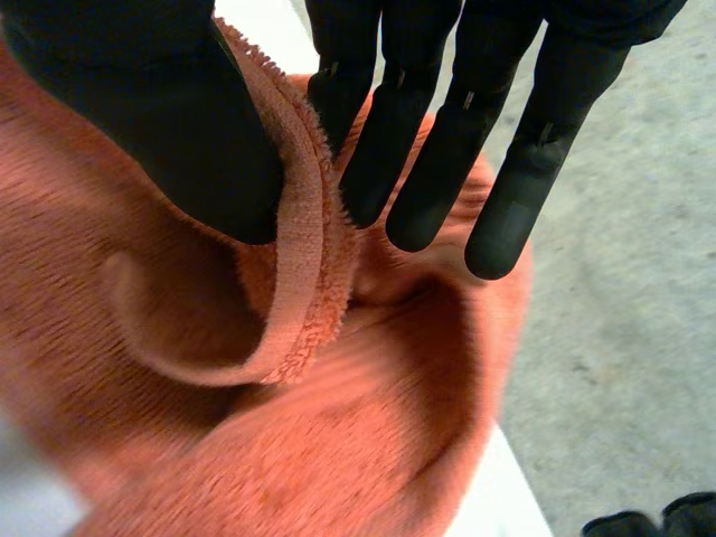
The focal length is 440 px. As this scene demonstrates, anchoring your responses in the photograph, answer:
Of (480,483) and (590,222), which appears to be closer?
(480,483)

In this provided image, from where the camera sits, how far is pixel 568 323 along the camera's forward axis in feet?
1.549

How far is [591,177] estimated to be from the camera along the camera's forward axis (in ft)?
1.516

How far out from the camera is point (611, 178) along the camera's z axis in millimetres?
455

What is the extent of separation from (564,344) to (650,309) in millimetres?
89

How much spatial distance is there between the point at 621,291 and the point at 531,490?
24.0 centimetres

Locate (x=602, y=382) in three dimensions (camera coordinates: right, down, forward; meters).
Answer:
(0.262, 0.124, 0.461)

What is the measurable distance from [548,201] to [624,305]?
13.3 centimetres

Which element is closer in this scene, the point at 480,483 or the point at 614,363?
the point at 480,483

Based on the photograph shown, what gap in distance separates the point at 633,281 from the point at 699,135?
0.503ft

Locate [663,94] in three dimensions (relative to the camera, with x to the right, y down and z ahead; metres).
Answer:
(0.310, -0.170, 0.436)

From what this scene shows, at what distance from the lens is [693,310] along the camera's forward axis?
0.430 meters

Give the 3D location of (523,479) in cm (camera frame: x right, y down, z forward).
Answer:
(18.6, 23.7, 48.2)

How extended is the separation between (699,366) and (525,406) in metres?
0.171

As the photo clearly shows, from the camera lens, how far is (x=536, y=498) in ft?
1.595

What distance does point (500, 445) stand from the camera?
468 millimetres

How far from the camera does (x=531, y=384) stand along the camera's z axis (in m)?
0.488

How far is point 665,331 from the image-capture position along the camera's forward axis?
43.9 centimetres

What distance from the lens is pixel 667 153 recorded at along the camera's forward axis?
1.430ft

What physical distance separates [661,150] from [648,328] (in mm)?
180

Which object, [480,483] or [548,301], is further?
[548,301]
